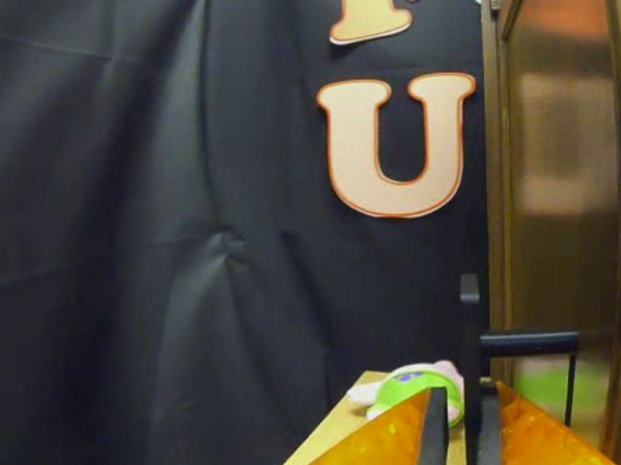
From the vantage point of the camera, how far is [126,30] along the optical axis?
29.22 inches

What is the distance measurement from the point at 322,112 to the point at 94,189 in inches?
20.10

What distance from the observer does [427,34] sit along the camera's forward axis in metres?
0.792

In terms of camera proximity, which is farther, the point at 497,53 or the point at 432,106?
the point at 432,106

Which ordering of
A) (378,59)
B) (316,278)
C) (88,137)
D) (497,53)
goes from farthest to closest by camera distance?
1. (316,278)
2. (378,59)
3. (88,137)
4. (497,53)

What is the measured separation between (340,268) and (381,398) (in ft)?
1.323

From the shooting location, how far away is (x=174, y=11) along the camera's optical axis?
86.5 cm

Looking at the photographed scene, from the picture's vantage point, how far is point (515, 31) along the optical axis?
0.287 m

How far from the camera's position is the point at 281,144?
1.013m

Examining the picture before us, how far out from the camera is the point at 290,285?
1051 millimetres

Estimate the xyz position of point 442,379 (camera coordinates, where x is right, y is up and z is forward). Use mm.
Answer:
(182, -255, 621)

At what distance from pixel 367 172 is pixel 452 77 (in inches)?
10.89

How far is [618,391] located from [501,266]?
22.4 centimetres

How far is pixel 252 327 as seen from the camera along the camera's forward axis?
39.38 inches

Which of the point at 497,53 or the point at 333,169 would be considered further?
the point at 333,169

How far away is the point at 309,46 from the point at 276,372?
0.845 metres

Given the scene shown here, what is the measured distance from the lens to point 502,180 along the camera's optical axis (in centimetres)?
33.7

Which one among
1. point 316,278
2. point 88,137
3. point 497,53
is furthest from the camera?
point 316,278

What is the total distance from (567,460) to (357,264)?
898 millimetres

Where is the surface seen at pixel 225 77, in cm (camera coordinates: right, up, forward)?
(-21.4, 38.6, 96.3)

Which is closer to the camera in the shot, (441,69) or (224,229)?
(441,69)

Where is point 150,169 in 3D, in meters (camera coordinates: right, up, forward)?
(-0.324, 0.127, 0.842)

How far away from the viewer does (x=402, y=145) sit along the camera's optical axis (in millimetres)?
851
